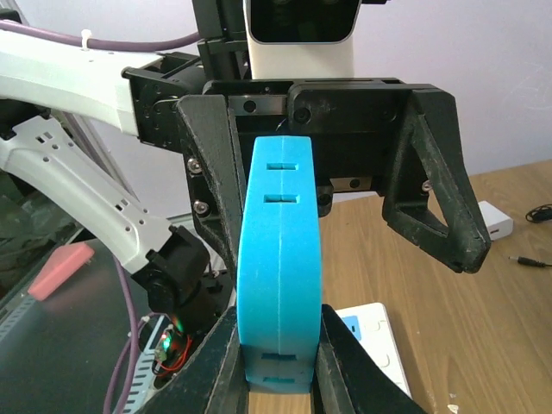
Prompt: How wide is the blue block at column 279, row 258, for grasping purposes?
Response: 1.6 centimeters

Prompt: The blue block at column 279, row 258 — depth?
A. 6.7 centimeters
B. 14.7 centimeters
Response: A

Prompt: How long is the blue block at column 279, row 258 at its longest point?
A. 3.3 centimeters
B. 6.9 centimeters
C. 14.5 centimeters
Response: B

